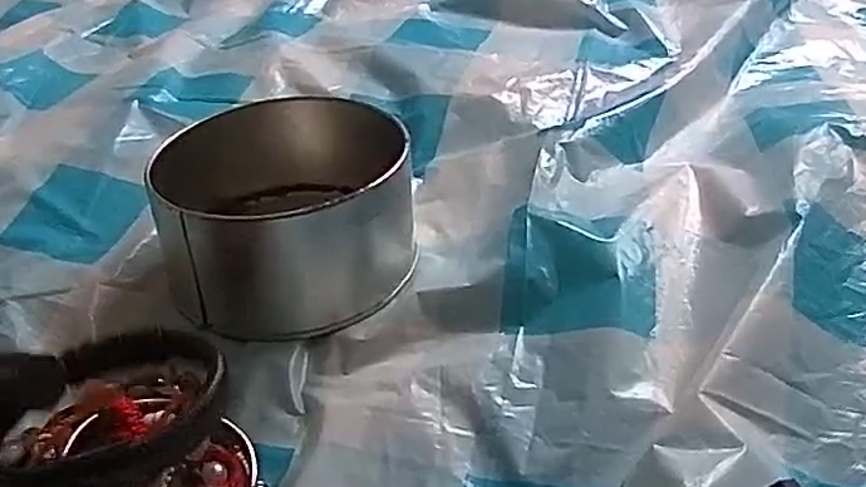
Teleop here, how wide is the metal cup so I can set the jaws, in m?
0.090
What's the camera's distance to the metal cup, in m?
0.248
